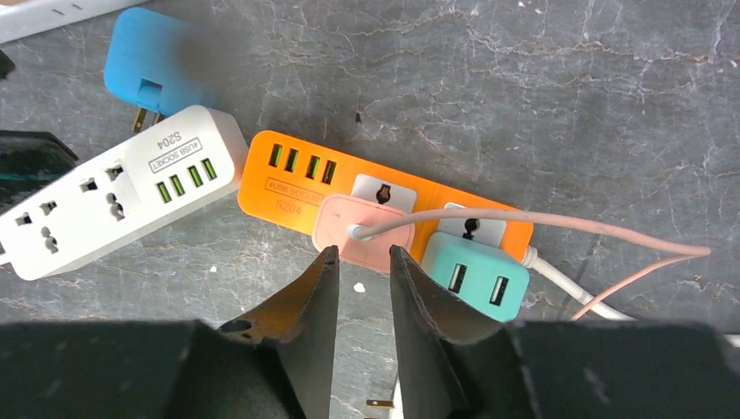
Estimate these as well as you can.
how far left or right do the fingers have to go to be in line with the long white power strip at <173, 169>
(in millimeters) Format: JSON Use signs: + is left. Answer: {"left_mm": 110}
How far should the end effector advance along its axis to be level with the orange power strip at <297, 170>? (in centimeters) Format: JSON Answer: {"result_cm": 6.6}
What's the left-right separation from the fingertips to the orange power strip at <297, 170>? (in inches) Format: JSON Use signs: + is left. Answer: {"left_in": 1.5}
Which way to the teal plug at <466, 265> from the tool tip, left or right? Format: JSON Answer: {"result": "right"}
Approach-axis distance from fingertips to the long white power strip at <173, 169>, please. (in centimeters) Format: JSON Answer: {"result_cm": 7.2}
